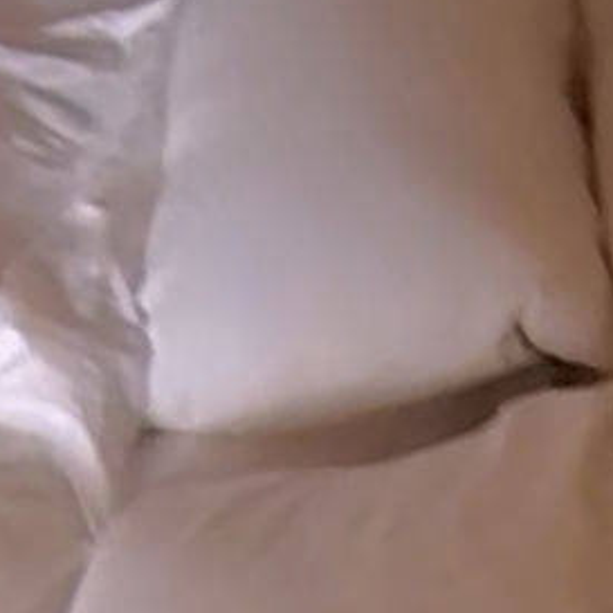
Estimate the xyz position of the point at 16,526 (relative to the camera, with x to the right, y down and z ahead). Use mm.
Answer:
(-206, 157, 1041)

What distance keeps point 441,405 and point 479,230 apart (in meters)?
0.14

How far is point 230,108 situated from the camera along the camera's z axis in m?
1.17

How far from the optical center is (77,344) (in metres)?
1.08

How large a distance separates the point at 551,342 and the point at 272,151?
10.79 inches

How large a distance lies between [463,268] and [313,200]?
0.437 feet

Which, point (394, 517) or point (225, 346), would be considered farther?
point (225, 346)

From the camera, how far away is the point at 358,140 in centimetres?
116.2

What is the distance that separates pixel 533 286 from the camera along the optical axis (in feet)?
3.49

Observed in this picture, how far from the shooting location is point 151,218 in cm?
115.5

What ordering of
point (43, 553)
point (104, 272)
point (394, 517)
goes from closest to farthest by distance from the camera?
point (394, 517) < point (43, 553) < point (104, 272)

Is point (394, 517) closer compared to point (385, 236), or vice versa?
point (394, 517)

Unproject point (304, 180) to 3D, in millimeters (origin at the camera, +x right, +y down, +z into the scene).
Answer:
(-2, -99, 1137)

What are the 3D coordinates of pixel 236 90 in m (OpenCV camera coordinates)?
(-0.057, -0.176, 1.184)

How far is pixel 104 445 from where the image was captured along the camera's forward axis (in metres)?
1.14

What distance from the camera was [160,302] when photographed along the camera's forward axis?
1121 millimetres

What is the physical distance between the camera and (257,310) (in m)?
1.10

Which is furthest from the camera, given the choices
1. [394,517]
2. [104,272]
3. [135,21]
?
[135,21]

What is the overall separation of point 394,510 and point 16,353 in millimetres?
347

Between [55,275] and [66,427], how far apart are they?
0.13 meters

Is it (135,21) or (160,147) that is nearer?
(160,147)

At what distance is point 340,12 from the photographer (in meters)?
1.24

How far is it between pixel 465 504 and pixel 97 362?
0.33m
